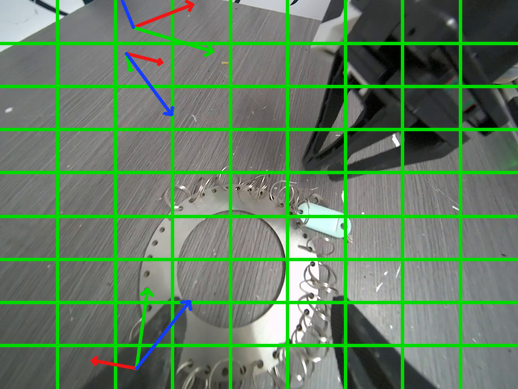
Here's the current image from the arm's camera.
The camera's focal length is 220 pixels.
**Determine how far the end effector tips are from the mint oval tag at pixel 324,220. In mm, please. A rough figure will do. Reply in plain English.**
Distance from the fingertips to the mint oval tag at pixel 324,220: 118 millimeters.

